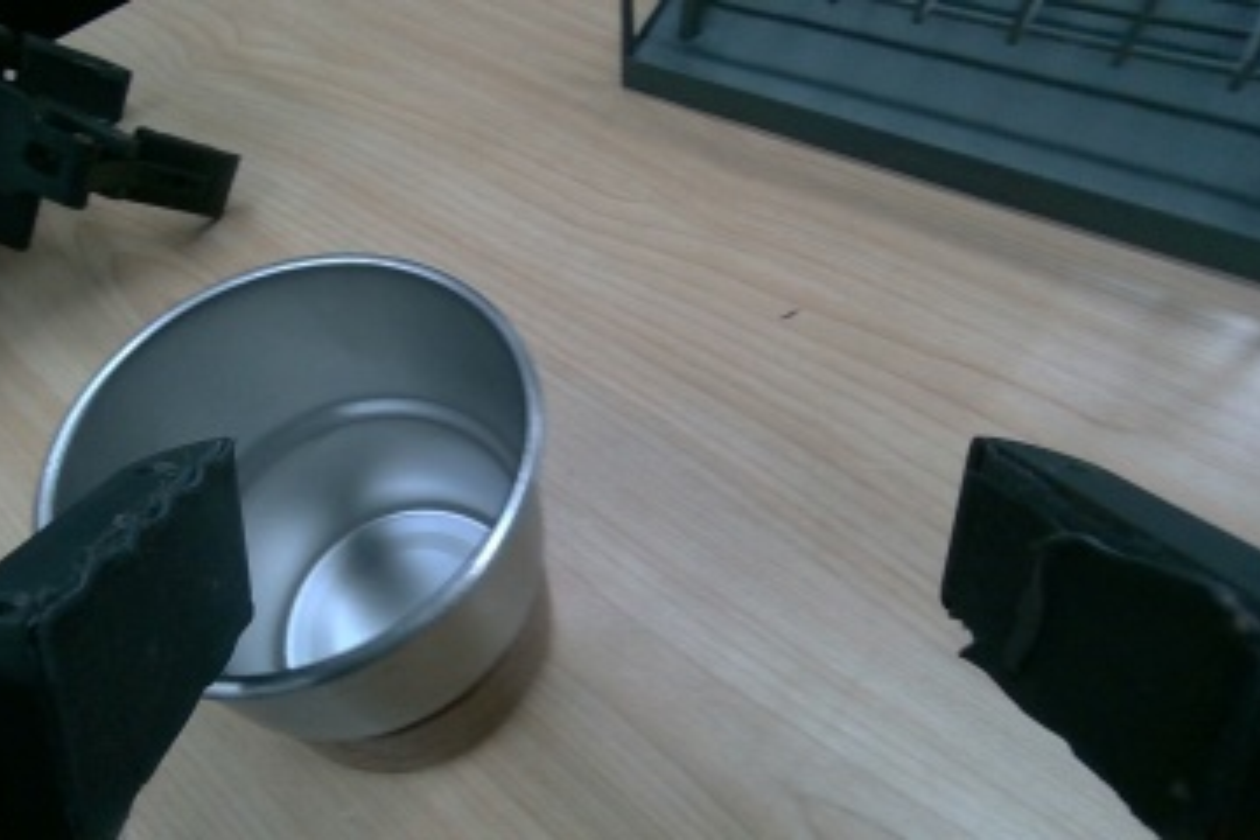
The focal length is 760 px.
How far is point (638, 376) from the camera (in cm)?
22.2
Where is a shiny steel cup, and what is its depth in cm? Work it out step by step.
Position in the image: (337, 358)
Edges: (168, 314), (528, 682)
Size in pixels = √((528 - 168)² + (682 - 314)²) = 515 px
True size ≈ 10.9 cm
Distance from the camera = focal length × true size / size in pixels = 760 × 10.9 / 515 = 16.1 cm
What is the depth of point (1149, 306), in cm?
21.6
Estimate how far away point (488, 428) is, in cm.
15.6
